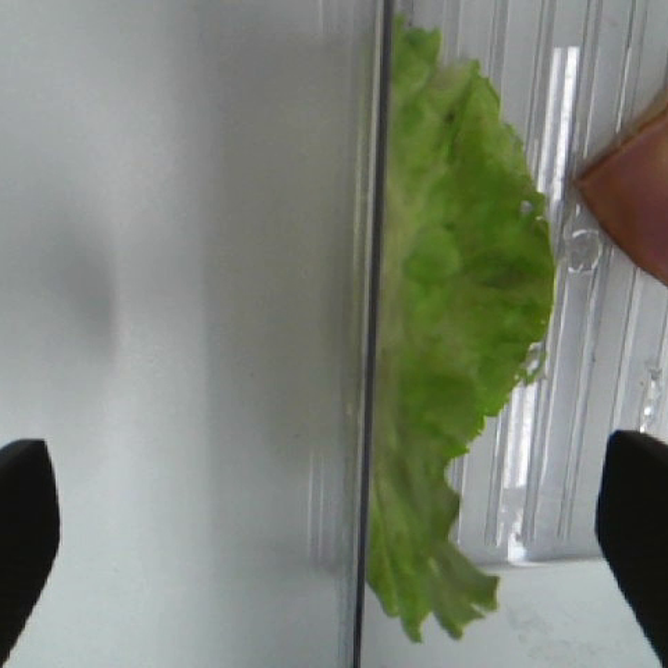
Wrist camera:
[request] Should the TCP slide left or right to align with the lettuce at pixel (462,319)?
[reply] right
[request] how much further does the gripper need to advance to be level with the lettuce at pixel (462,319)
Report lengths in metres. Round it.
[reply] 0.05 metres
